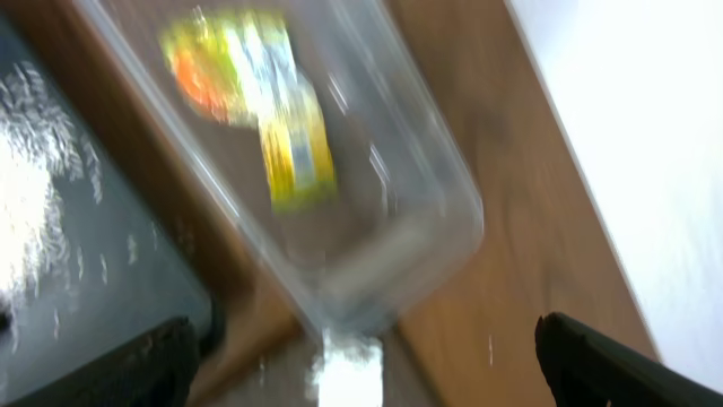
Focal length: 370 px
If I drew a straight line from pixel (x=449, y=192) to pixel (x=507, y=29), how long would it be, in millimeters? Just the number. -> 178
From the camera's point of view, is pixel (x=86, y=94) or pixel (x=507, y=29) farther away? -> pixel (x=507, y=29)
In this picture, how far from the camera is pixel (x=391, y=94), in millimeters? Just the number. -> 322
